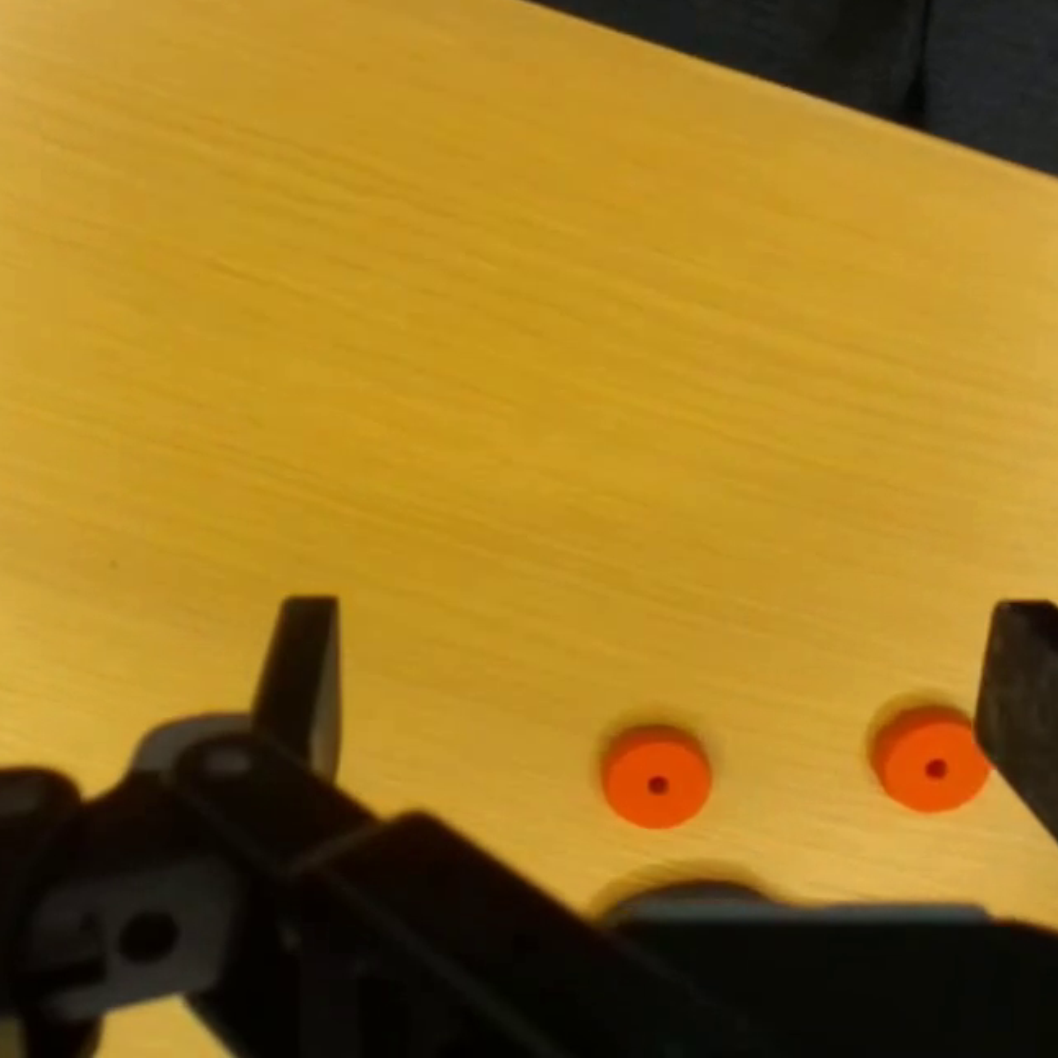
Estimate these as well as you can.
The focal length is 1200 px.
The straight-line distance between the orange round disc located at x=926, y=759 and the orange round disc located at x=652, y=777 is 9.1 cm.
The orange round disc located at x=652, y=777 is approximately 3.8 cm in width.
